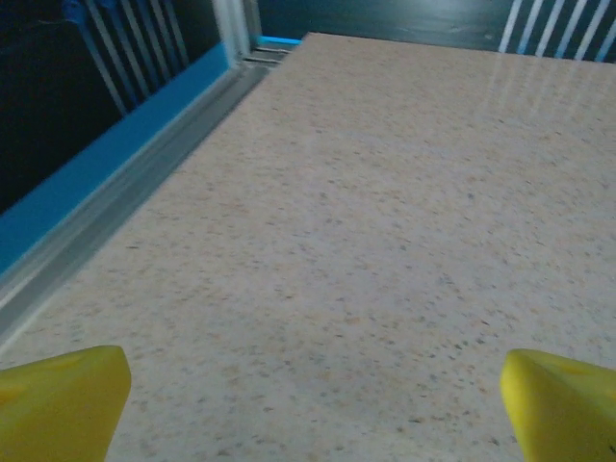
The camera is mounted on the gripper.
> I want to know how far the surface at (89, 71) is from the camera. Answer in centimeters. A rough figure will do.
35 centimeters
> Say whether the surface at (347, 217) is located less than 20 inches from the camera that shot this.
Yes
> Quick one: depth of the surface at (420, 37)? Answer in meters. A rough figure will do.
0.44 meters
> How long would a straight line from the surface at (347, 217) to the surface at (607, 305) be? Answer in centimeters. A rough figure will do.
16 centimeters
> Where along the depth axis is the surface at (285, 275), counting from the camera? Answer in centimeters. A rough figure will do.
23 centimeters
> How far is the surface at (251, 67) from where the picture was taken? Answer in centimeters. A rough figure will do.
47 centimeters
